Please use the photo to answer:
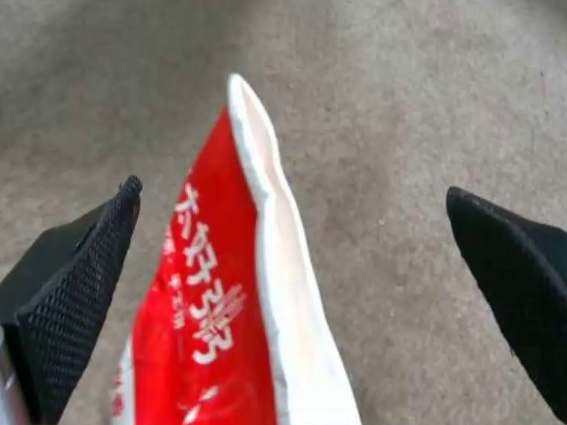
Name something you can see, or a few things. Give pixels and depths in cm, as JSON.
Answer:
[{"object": "red snack wrapper", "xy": [209, 307], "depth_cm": 14.2}]

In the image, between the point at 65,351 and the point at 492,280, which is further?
the point at 492,280

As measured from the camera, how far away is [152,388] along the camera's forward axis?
14.2cm

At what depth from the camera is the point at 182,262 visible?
15.5cm

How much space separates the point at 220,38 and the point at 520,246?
250 mm

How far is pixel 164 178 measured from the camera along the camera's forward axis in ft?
0.709

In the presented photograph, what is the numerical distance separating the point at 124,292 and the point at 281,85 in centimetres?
15.7

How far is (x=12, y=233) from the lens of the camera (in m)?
0.187

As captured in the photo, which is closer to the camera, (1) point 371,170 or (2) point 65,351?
(2) point 65,351

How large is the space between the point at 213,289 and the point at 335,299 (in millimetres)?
76

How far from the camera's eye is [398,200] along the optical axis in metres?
0.230

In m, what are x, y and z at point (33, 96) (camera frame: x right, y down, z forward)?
(-0.171, -0.060, 0.234)

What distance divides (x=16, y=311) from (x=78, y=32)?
0.854 ft

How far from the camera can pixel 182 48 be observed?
0.899 feet

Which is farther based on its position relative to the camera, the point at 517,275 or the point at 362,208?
the point at 362,208

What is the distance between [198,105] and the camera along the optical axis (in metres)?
0.248

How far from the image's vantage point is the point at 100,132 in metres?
0.226

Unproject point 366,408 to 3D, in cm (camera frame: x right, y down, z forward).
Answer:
(3.9, 6.9, 17.0)
